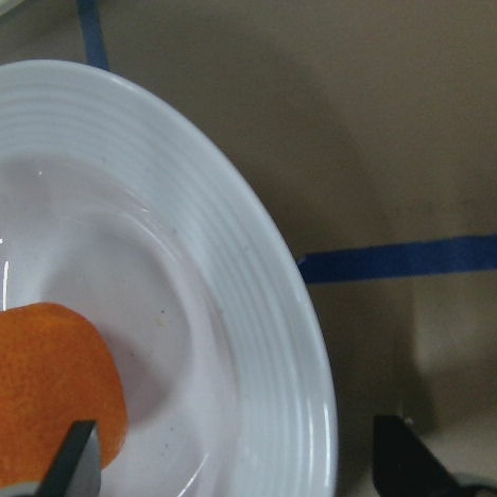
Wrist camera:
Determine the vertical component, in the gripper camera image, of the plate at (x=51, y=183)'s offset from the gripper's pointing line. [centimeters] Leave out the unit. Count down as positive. -8.3
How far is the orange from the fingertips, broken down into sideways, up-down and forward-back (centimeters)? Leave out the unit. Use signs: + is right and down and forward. (-7.4, -1.6, -0.3)
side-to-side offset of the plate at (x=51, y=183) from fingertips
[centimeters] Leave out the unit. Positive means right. -6.7
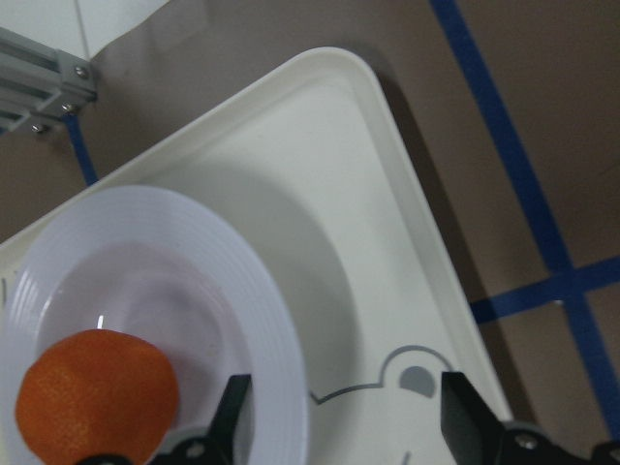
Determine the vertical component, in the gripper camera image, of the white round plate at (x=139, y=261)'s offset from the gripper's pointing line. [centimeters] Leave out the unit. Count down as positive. -3.3
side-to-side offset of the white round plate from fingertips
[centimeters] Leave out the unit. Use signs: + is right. -11.1
